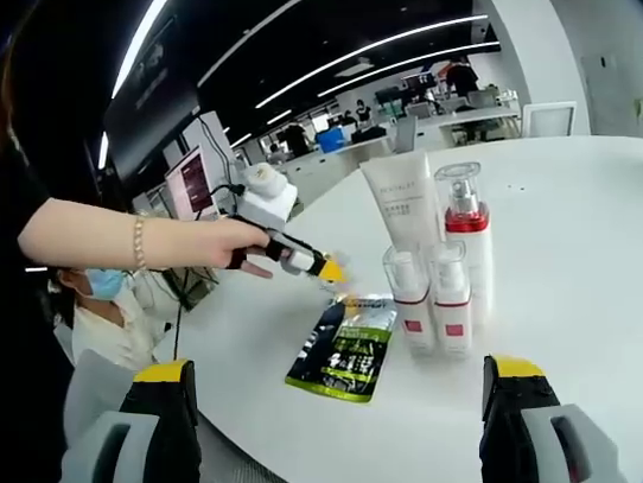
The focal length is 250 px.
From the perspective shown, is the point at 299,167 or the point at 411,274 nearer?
the point at 411,274

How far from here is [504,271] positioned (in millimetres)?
263

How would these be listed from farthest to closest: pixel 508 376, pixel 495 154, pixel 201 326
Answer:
pixel 495 154, pixel 201 326, pixel 508 376

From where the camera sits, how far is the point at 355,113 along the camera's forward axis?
4.988m

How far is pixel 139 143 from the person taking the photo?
65.2 centimetres

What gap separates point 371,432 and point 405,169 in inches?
9.14

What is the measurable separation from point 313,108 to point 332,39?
1843mm

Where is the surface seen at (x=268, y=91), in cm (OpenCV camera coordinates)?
(-115.6, -315.4, 454.9)

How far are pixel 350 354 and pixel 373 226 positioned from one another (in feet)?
1.141

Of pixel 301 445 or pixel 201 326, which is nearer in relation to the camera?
pixel 301 445

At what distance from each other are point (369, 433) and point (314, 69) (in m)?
5.429

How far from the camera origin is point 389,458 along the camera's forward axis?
14.3 centimetres

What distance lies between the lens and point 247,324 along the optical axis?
16.33 inches

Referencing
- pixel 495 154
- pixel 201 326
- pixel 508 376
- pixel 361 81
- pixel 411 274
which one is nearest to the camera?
pixel 508 376

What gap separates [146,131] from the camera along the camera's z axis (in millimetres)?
615

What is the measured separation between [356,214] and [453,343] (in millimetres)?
510

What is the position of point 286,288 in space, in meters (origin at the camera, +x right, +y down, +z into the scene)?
(-0.067, 0.090, 0.471)

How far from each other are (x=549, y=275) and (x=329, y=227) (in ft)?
1.745

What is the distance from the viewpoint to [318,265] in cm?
35.7

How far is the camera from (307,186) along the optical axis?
3067 millimetres

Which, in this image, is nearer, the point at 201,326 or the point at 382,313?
the point at 382,313

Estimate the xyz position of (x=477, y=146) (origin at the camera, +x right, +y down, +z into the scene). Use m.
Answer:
(0.631, -0.400, 0.833)

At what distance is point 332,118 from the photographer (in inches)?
200.39
